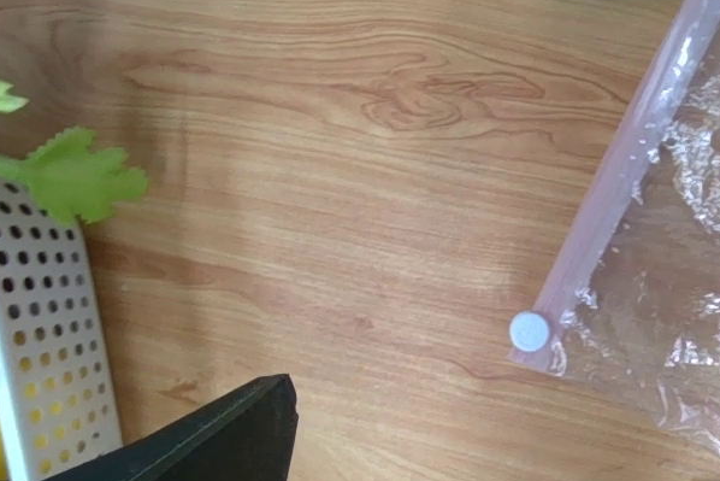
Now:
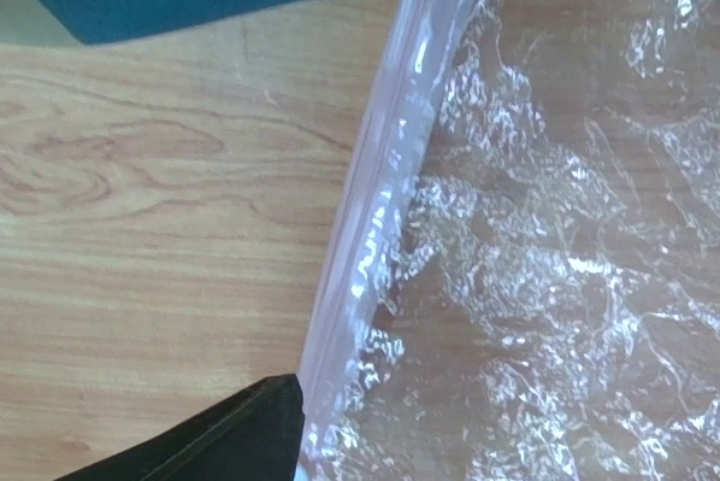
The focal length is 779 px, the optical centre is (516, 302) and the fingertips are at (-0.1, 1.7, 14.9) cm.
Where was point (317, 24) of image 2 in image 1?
[626, 19]
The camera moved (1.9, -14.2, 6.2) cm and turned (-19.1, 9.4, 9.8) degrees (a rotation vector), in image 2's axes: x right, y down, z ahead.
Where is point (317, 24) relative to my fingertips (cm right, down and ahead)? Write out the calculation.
Match in image 1: (626, 19)
Lens distortion: small
Corrected for the turn = (626, 19) rotated by (19.1, -9.4, -9.8) degrees = (421, -334)
Shift in y = -334 - 24 = -358 px
Pixels from centre = -334 - 302 = -636 px
Depth = (focal length * move down - pixels from centre * move ahead) / shift = (779 * (-14.2) - (-636) * 6.2) / (-358) = (-11061.8 - (-3943.2)) / (-358) = -7118.6 / (-358) = 19.9 cm
Right of the camera = (x - centre x) * depth / focal length = (317 - 516) * 19.9 / 779 = -5.1 cm
Down from the camera = (y - centre y) * depth / focal length = (24 - 302) * 19.9 / 779 = -7.1 cm
From the fingertips = (right, down, depth) - fingertips = (-5.1, -7.1, 19.9) - (-0.1, 1.7, 14.9) = (-5.0, -8.8, 5.0) cm
Between the fingers? no
